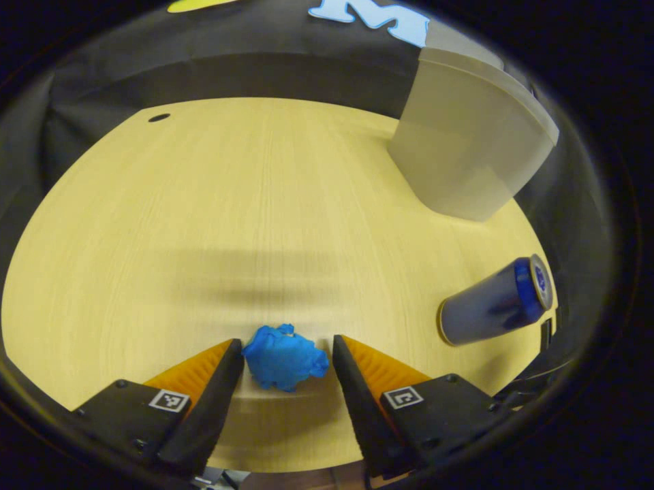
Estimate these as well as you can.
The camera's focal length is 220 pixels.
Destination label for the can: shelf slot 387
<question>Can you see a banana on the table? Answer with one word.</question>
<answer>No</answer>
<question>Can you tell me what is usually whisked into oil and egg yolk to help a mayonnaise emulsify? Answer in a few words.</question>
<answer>A little mustard</answer>
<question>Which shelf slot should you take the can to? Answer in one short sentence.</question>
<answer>The can should go to shelf slot 387.</answer>
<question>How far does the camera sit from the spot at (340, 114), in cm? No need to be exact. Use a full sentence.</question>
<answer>The spot at (340, 114) lies at roughly 44 cm from the camera.</answer>
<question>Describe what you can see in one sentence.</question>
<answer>A gripper with black and orange fingers is around a crumpled blue object over a pale wooden table, with a blue and silver can and a light grey bin nearby.</answer>
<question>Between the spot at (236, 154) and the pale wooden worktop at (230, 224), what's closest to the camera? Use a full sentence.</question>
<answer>Of the spot at (236, 154) and the pale wooden worktop at (230, 224), nearest the camera position is the pale wooden worktop at (230, 224).</answer>
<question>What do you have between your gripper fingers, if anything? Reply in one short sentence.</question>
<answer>There is a crumpled blue object between my gripper fingers.</answer>
